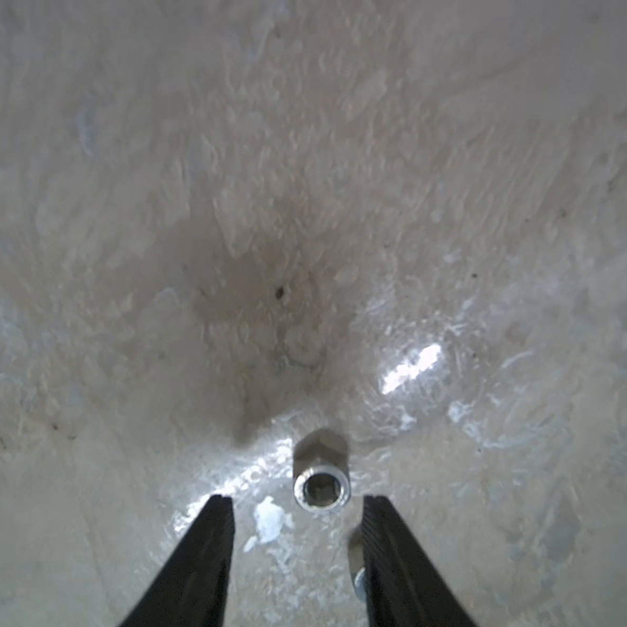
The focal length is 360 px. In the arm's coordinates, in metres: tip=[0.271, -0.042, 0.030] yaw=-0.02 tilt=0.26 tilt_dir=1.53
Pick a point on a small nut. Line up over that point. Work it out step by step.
Small nut: pixel (322, 488)
Spot straight below the gripper: (300, 483)
Gap right in the image ≈ 0.007 m
Gap up in the image ≈ -0.003 m
Image right, in the arm's axes = (cos(yaw), sin(yaw)) = (cos(-0.02), sin(-0.02)) = (1.000, -0.020)
Image up, in the arm's axes = (-sin(yaw), cos(yaw)) = (0.020, 1.000)
Move = gap right × image right + gap up × image up = 0.007 × (1.000, -0.020) + (-0.003) × (0.020, 1.000) = (0.007, -0.003) m
Target = tip + move = (0.271, -0.042) + (0.007, -0.003) = (0.278, -0.045) m
Distance to move = √(0.007² + (-0.003)²) = 0.008 m
Lined up to begin with (within 0.02 m)? 0.008 < 0.02, so yes
